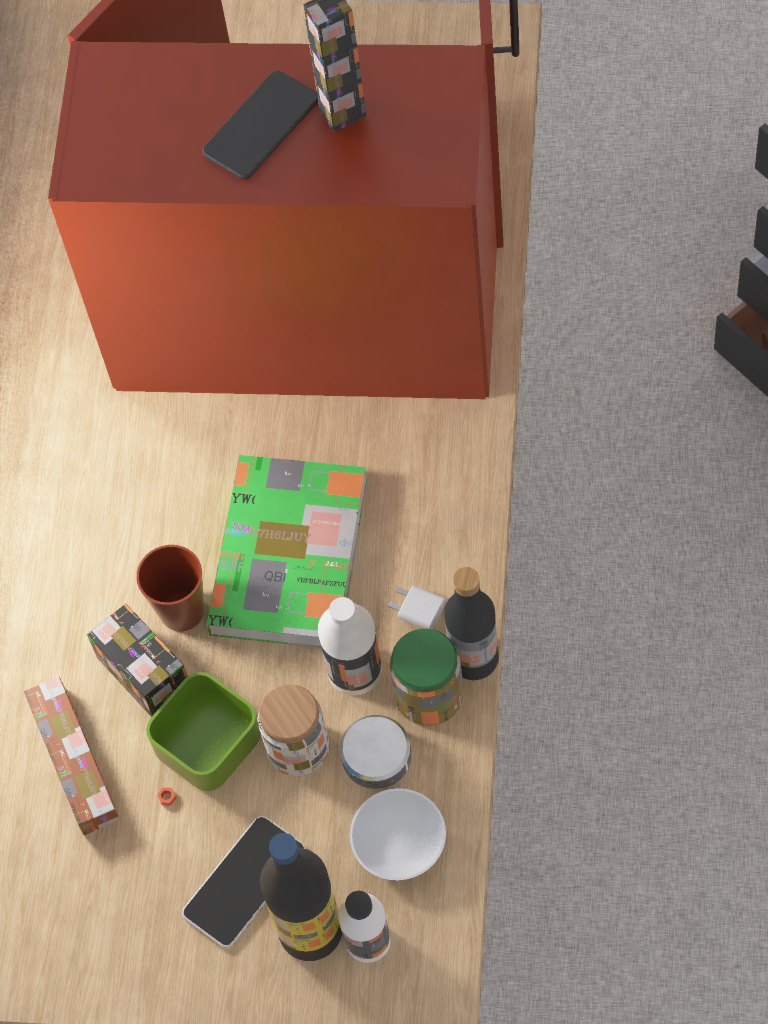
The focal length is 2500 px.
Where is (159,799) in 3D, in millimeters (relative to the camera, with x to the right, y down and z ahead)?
(-271, 347, 3017)

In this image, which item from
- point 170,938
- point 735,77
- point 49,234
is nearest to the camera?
point 170,938

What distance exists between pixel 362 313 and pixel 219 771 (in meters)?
0.584

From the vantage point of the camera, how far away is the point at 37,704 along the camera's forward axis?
10.014 feet

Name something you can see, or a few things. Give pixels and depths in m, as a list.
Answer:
- box (71,756): 3.019 m

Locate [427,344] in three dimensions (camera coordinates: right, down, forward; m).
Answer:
(0.054, -0.209, 3.125)

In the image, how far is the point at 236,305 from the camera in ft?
10.073

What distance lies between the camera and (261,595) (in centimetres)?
310.3

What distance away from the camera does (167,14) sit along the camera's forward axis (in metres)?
3.131

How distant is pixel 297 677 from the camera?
3.086 m

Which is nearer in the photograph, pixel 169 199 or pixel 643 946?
pixel 169 199

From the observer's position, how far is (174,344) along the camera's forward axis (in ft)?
10.389

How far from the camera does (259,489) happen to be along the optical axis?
3.169m

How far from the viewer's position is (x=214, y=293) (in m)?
3.048

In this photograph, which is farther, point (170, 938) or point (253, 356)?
point (253, 356)

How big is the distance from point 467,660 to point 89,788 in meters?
0.479

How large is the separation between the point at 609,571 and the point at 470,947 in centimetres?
117.8

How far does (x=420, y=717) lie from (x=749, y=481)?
3.938ft
